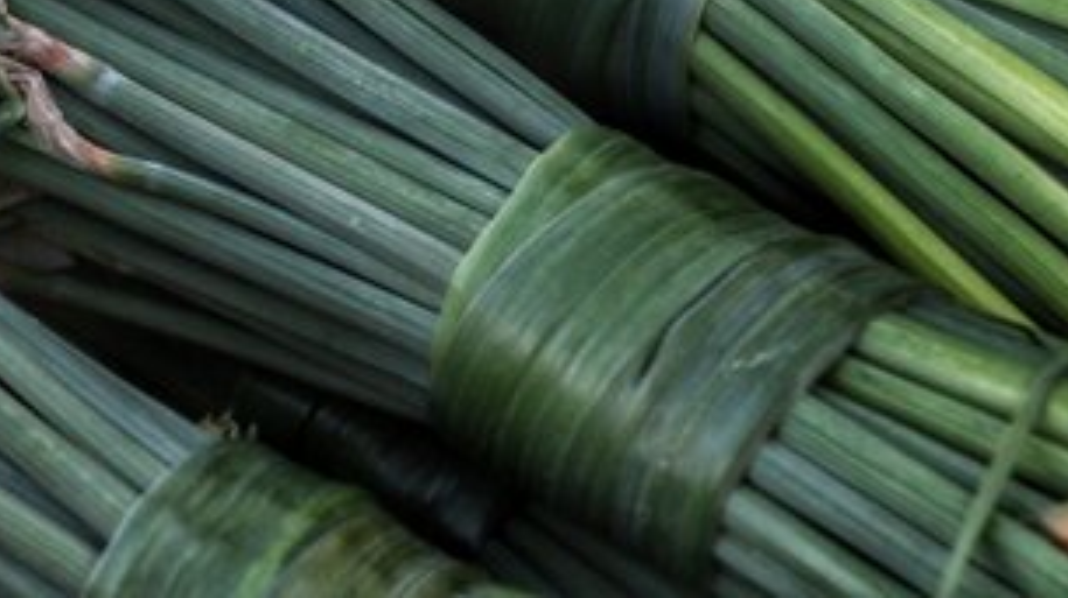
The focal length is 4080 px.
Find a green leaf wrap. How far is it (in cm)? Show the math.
Position in the image: (642, 340)
Opposite edges: (435, 407), (901, 274)
Size in pixels = √((901 - 435)² + (407 - 274)²) = 485 px
Actual size ≈ 7.8 cm
Depth = focal length × actual size / size in pixels = 4080 × 7.8 / 485 = 65.6 cm
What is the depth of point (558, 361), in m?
0.659
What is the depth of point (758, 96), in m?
0.716
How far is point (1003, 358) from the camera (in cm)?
65.0
